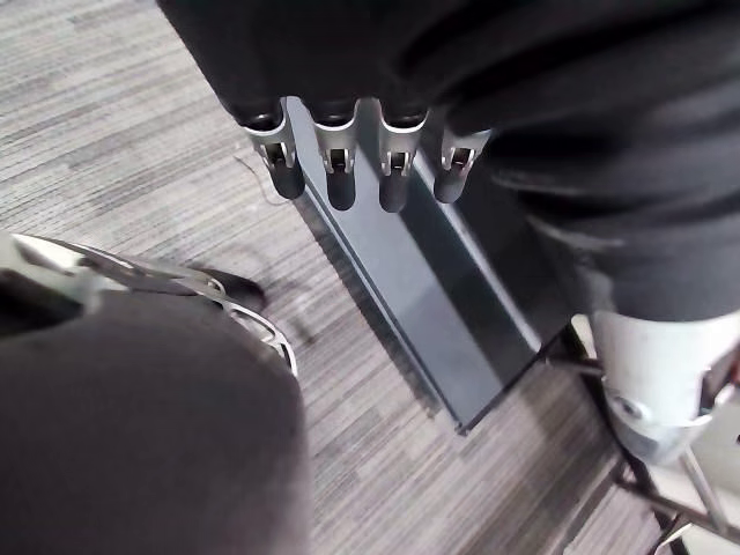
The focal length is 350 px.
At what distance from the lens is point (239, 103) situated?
3.58 inches

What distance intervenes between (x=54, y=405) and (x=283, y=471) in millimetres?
76

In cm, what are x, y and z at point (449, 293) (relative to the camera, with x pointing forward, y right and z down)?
(56.8, 11.0, 0.8)

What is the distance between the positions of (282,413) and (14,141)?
647mm

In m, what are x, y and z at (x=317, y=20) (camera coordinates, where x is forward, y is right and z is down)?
(0.064, -0.012, -0.049)

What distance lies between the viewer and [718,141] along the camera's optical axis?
5.2cm

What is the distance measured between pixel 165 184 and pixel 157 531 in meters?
0.60

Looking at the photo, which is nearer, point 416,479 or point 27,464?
point 27,464

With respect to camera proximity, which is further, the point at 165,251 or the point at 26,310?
the point at 165,251

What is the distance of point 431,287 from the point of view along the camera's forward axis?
557 millimetres

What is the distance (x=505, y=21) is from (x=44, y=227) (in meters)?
0.68

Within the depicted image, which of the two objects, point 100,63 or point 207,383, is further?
point 100,63

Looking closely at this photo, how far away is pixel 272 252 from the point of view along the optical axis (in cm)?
61.5

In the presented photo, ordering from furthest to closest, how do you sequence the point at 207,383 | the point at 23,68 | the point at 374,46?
the point at 23,68, the point at 207,383, the point at 374,46

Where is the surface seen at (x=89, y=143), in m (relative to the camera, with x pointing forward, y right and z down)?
(0.531, -0.439, -0.217)

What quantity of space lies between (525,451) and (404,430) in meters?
0.31

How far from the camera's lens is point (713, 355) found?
0.295 feet

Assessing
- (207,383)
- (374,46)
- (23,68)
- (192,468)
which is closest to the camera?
(374,46)

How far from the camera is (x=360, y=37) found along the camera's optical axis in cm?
6.6

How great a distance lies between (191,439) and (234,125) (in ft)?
2.06

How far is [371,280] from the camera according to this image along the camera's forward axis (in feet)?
1.72

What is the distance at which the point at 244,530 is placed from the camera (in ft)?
0.35

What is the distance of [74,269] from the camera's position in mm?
168
